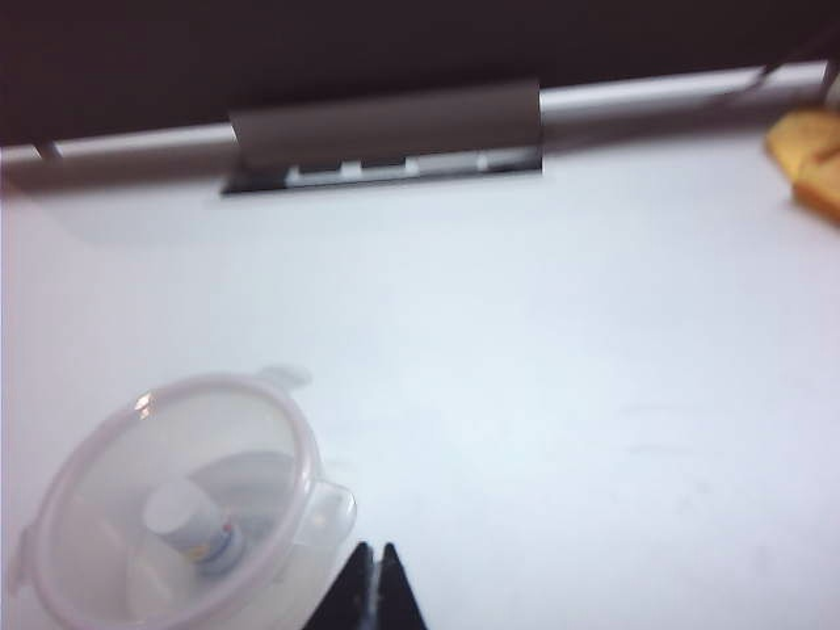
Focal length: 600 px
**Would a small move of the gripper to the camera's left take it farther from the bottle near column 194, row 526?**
No.

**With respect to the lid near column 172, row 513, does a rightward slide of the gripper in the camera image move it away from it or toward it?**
Away from it.

